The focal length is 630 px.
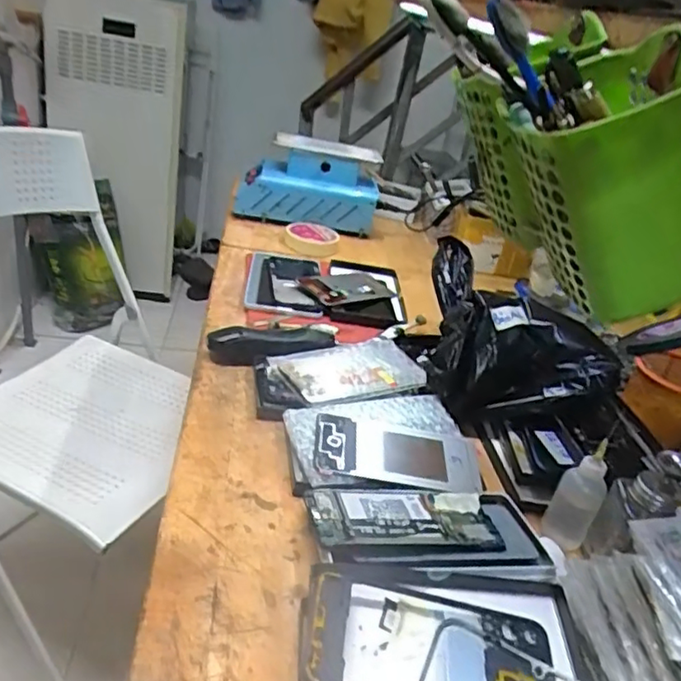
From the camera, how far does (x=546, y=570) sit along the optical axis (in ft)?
1.551

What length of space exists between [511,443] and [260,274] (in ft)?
1.248

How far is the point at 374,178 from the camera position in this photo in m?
1.039

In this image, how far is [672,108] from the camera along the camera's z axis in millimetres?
271

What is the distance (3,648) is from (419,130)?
128.9 cm

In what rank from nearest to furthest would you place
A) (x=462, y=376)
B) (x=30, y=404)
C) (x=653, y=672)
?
(x=653, y=672) < (x=462, y=376) < (x=30, y=404)

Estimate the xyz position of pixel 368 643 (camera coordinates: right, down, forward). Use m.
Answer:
(0.018, 0.192, 0.398)

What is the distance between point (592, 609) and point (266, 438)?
0.301 metres

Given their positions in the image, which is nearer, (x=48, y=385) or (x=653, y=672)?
(x=653, y=672)

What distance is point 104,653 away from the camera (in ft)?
3.302

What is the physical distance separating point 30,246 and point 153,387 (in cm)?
87.4

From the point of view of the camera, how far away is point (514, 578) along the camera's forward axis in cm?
45.8

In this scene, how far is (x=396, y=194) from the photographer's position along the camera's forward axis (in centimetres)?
109.3

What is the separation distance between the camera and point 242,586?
445 millimetres

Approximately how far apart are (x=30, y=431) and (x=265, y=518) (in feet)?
1.975

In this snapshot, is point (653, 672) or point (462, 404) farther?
point (462, 404)

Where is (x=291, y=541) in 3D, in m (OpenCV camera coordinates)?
(-0.038, 0.157, 0.492)

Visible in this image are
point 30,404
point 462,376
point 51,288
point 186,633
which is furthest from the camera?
point 51,288

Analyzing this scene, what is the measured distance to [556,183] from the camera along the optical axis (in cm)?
30.8

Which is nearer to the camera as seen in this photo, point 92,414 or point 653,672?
point 653,672

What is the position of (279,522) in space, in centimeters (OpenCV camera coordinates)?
(-4.8, 14.5, 50.3)

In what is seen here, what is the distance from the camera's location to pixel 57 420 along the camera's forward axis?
38.49 inches

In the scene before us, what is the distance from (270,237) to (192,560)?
61.9 cm
